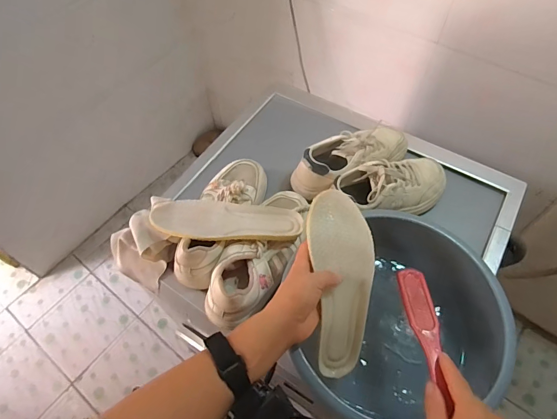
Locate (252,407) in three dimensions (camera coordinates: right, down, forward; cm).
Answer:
(-2.6, 20.1, 36.7)

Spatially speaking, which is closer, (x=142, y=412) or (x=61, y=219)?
(x=142, y=412)

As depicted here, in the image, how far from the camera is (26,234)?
4.802 feet

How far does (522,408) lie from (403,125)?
1.052 meters

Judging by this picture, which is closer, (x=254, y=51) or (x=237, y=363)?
(x=237, y=363)

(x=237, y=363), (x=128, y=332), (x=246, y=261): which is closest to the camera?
(x=237, y=363)

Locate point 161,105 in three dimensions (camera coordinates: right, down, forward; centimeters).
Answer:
(-52.0, -46.2, 160.6)

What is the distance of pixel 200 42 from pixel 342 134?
104.6 cm

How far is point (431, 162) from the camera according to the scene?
67.4cm

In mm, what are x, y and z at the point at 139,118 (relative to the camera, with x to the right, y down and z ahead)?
(-619, -405, 1602)

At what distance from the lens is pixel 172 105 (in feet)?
5.305

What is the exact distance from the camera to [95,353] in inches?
52.01

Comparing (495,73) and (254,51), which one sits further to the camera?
(254,51)

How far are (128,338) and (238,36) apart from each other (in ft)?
4.129

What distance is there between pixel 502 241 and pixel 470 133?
0.500 m

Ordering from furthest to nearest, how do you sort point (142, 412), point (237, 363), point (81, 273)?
point (81, 273), point (237, 363), point (142, 412)

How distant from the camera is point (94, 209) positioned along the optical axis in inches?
63.50

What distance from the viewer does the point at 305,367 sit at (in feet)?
1.445

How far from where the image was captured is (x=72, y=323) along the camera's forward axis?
1369 millimetres

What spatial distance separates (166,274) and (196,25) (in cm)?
116.0

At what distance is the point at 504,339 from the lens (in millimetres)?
452

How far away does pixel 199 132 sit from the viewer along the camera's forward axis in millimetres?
1715

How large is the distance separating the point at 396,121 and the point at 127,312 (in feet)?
3.911
